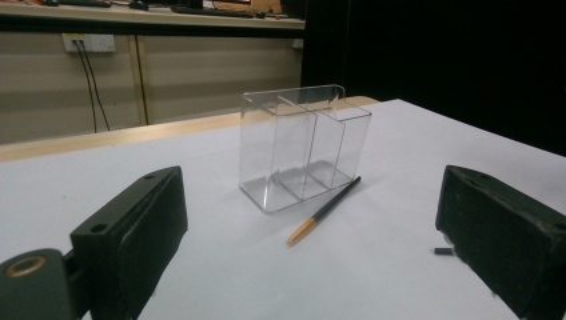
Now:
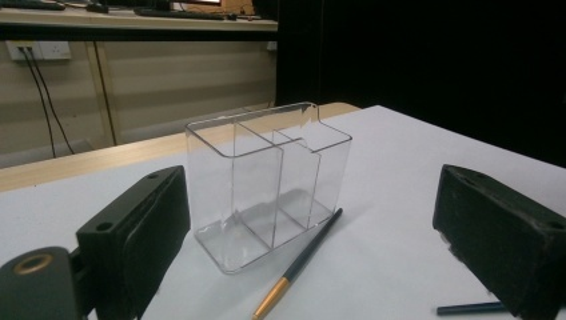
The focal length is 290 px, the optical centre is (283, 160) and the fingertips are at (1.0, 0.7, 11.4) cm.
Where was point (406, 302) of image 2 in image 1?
[409, 244]
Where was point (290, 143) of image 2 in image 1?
[321, 110]
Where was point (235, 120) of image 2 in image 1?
[277, 93]
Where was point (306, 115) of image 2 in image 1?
[334, 94]
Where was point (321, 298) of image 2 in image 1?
[341, 235]
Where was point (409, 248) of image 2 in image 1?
[416, 209]
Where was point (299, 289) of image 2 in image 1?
[323, 228]
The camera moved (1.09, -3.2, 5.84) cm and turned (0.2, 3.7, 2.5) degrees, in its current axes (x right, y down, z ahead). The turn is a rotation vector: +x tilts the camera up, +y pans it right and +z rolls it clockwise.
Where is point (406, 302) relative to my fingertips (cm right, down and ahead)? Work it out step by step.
Same point in image 1: (409, 244)
Lens distortion: small
Corrected for the turn = (409, 244) rotated by (-0.2, -3.7, -2.5) degrees = (391, 238)
Parallax in y = 238 - 302 = -64 px
Pixels from centre = 238 - 160 = 78 px
Depth = (focal length · move down - pixels from centre · move ahead) / parallax = (290 · (-3.2) - 78 · 5.84) / (-64) = (-928 - 455.52) / (-64) = -1383.52 / (-64) = 21.6 cm
Right of the camera = (x - centre x) · depth / focal length = (406 - 283) · 21.6 / 290 = 9.2 cm
Down from the camera = (y - centre y) · depth / focal length = (302 - 160) · 21.6 / 290 = 10.6 cm
Offset = (right, down, depth) - fingertips = (9.2, 10.6, 21.6) - (1.0, 0.7, 11.4) = (8.2, 9.9, 10.2) cm
Would closing now pinch that exact spot? no
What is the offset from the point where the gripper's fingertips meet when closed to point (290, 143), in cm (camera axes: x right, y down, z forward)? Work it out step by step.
Same point in image 1: (321, 110)
Lens distortion: small
Corrected for the turn = (321, 110) rotated by (-0.2, -3.7, -2.5) degrees = (300, 110)
Parallax in y = 110 - 143 = -33 px
Pixels from centre = 110 - 160 = -50 px
Depth = (focal length · move down - pixels from centre · move ahead) / parallax = (290 · (-3.2) - (-50) · 5.84) / (-33) = (-928 - (-292)) / (-33) = -636 / (-33) = 19.3 cm
Right of the camera = (x - centre x) · depth / focal length = (290 - 283) · 19.3 / 290 = 0.5 cm
Down from the camera = (y - centre y) · depth / focal length = (143 - 160) · 19.3 / 290 = -1.1 cm
Offset = (right, down, depth) - fingertips = (0.5, -1.1, 19.3) - (1.0, 0.7, 11.4) = (-0.5, -1.8, 7.9) cm
Would closing now pinch that exact spot? no
